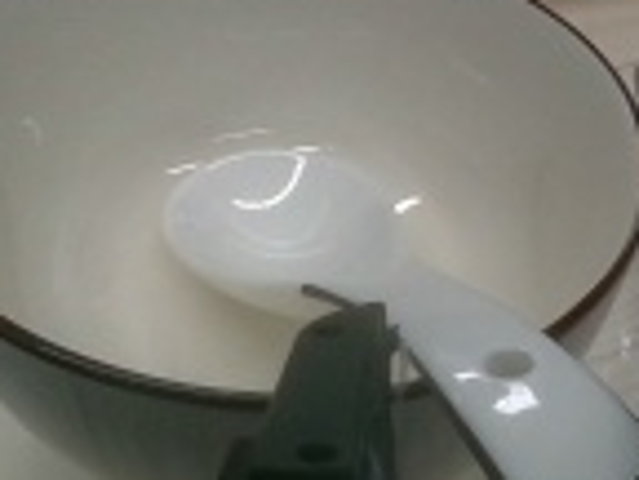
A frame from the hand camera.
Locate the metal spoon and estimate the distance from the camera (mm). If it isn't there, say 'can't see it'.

can't see it

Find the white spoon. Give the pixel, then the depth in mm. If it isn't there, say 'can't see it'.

(410, 313), 107mm

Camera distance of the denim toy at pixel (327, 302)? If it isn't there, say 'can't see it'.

can't see it

